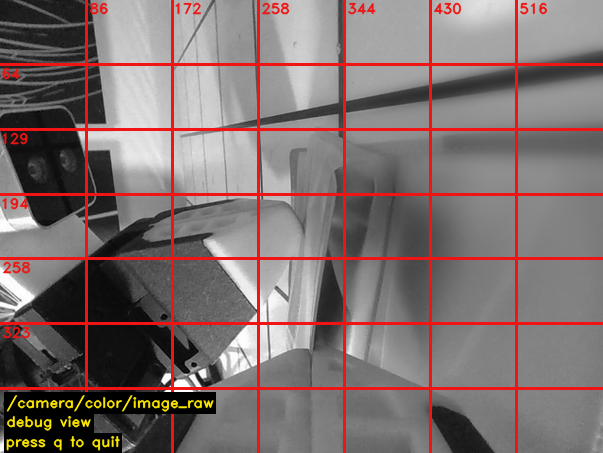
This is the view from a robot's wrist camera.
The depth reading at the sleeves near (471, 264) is 90 mm.
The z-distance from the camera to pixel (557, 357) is 73 mm.
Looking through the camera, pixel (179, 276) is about 138 mm away.
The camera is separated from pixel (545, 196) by 72 mm.
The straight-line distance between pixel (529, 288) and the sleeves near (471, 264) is 15 mm.
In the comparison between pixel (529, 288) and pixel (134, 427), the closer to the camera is pixel (529, 288).
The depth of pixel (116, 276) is 144 mm.
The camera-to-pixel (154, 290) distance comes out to 140 mm.
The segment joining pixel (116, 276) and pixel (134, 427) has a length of 57 mm.
